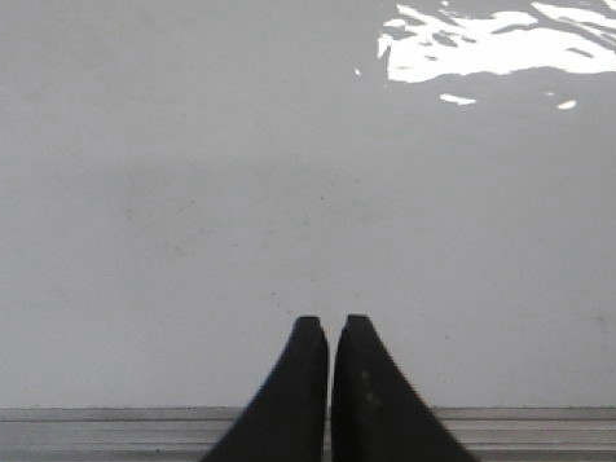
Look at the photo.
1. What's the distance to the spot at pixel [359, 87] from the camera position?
The camera is 6.8 inches from the spot at pixel [359, 87].
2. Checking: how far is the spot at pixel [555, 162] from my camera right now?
About 6.4 inches.
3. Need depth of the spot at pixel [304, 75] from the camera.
Its depth is about 6.9 inches.
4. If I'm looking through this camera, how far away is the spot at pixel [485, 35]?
About 6.7 inches.
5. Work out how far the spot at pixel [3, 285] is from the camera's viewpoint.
Maybe 6.8 inches.
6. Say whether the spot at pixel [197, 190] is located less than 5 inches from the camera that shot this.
no
